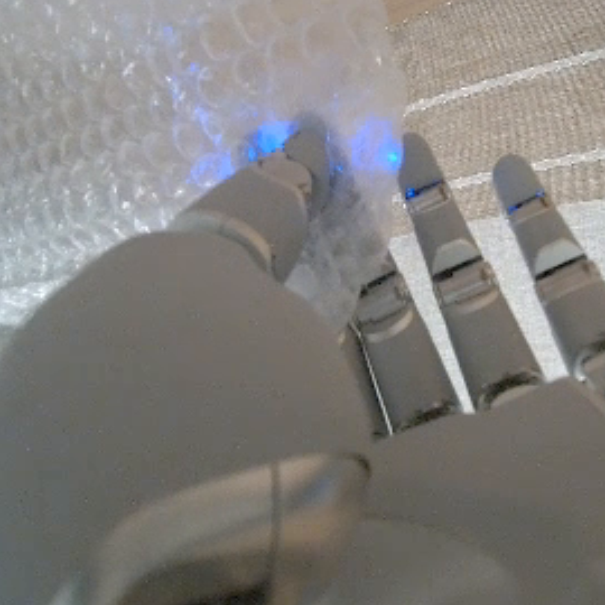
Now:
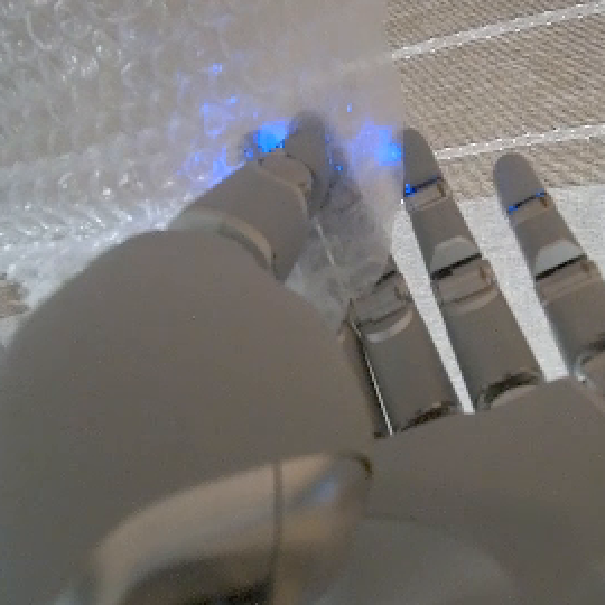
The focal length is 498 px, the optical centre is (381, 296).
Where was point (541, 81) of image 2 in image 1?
[580, 110]
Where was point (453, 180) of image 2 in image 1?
hidden
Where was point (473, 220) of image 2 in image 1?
hidden
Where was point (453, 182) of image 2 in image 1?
hidden
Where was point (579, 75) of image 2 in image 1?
out of view
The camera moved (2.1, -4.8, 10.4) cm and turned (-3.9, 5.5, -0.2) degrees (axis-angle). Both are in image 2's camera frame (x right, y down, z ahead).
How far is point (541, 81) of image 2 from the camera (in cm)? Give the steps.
Match in image 1: (580, 110)
Lens distortion: small, but non-square pixels can throw off triangulation
Depth ≈ 53.3 cm
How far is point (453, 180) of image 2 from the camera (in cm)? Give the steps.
Match in image 1: hidden, so can't triangulate
Depth ≈ 59.2 cm
